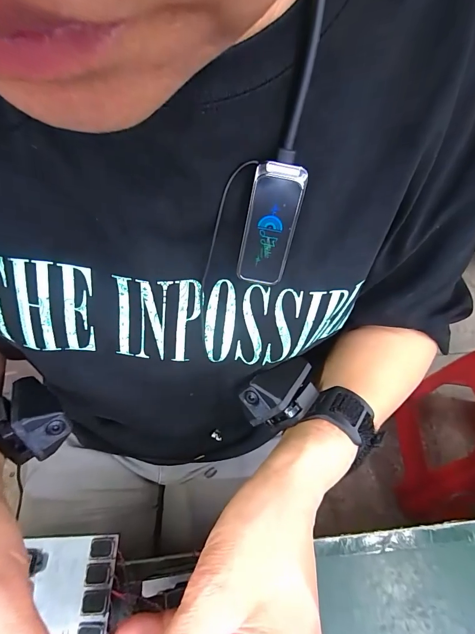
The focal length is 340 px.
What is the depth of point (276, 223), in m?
0.180
